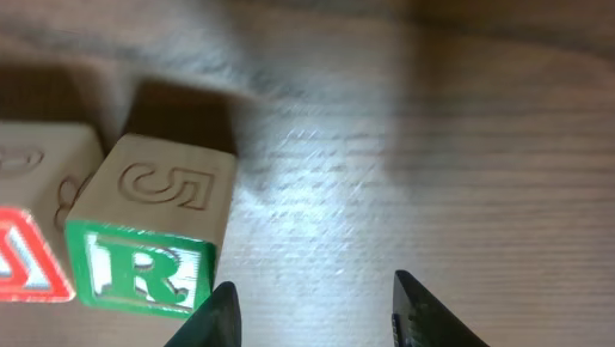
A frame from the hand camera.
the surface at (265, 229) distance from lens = 12 centimeters.
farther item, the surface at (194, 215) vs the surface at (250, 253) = The surface at (250, 253).
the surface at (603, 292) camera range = 14 centimeters.
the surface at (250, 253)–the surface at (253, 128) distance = 5 centimeters.
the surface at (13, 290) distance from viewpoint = 9 centimeters.
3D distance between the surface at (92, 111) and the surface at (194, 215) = 4 centimeters.
